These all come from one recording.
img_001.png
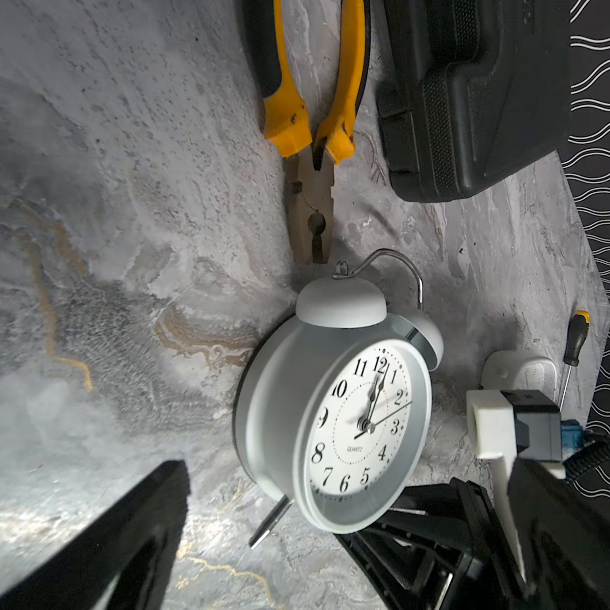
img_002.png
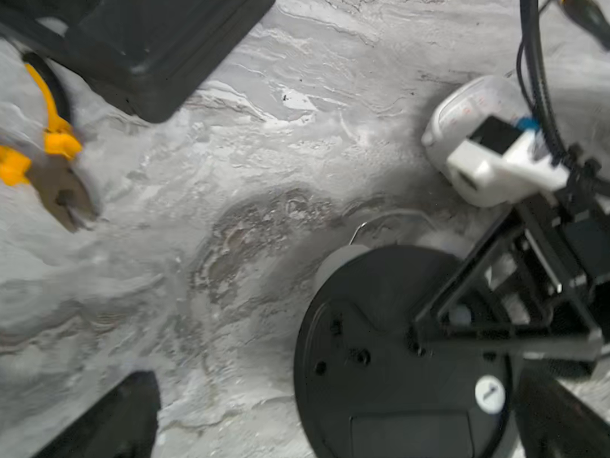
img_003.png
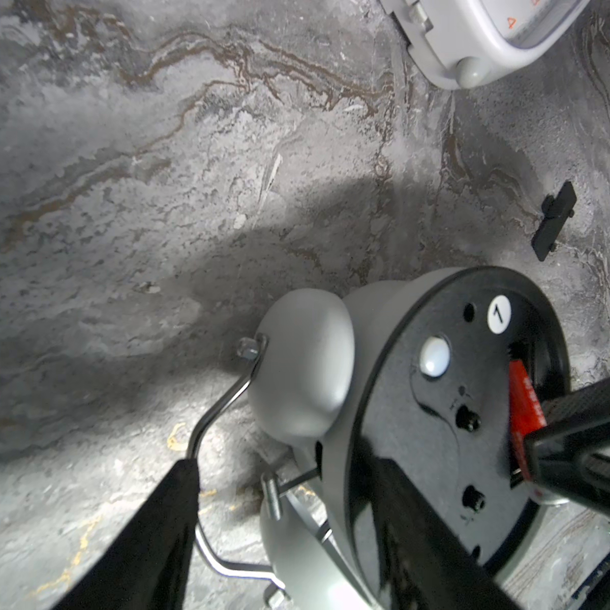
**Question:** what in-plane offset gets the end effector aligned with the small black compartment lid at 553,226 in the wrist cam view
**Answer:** About 17.5 cm right and 2.1 cm up.

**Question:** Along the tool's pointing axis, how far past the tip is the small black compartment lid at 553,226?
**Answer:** Approx. 15.4 cm.

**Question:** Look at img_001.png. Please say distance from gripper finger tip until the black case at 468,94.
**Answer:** Looks like 19.3 cm.

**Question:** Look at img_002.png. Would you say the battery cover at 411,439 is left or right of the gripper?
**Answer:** Looks like right.

